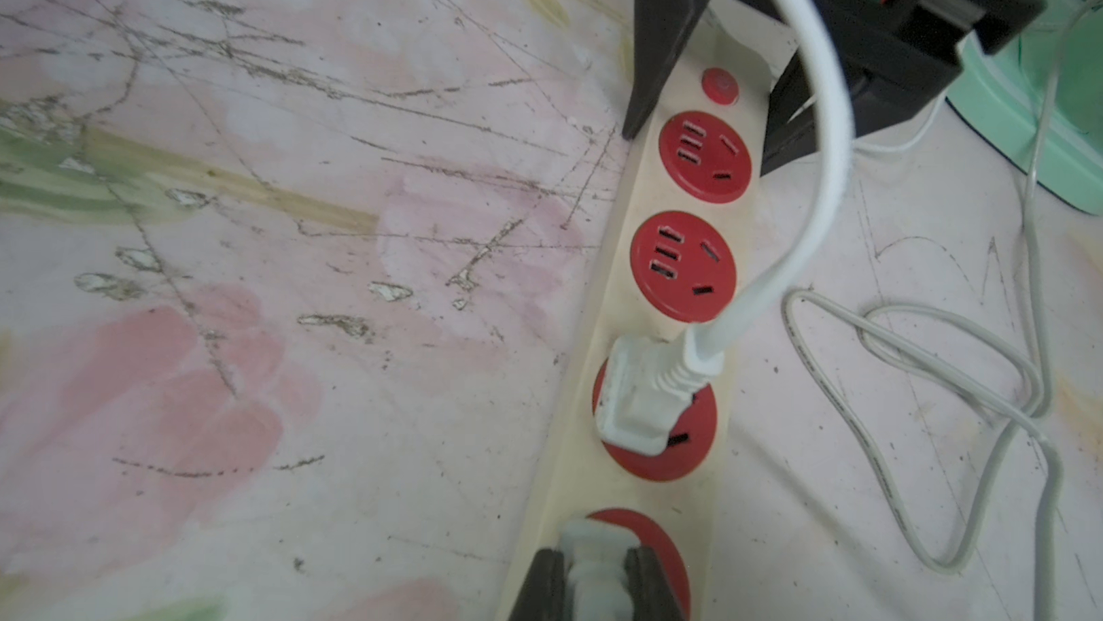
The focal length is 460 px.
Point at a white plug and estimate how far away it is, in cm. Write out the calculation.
Position in the image: (606, 576)
Edges: (564, 597), (632, 603)
Apparent span = √((632 − 564)² + (603 − 597)²) = 68 px
True span ≈ 1.2 cm
Depth = focal length × true span ÷ apparent span = 460 × 1.2 ÷ 68 = 8.1 cm
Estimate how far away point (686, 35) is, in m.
0.144
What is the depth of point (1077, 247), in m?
0.297
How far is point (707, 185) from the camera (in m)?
0.155
